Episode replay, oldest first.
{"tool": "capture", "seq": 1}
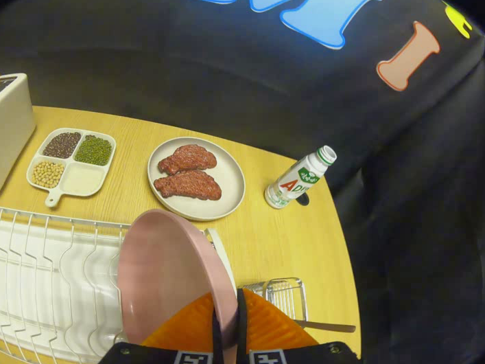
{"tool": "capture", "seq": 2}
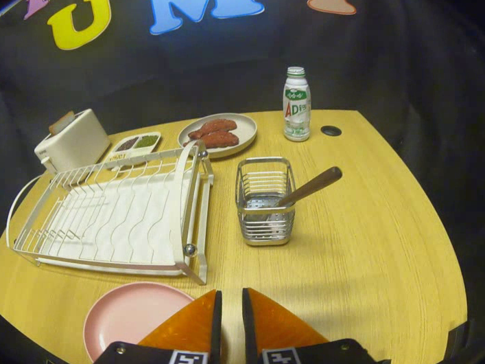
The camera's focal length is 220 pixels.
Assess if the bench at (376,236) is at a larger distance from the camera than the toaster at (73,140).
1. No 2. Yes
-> 1
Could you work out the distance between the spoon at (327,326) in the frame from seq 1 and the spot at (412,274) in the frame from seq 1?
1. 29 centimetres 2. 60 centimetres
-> 2
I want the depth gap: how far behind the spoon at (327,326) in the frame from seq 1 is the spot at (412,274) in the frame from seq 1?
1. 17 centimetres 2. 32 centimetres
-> 2
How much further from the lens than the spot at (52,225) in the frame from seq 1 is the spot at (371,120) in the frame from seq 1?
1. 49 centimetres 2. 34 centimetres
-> 2
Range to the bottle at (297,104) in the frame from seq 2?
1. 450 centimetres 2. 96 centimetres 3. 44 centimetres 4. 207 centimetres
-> 3
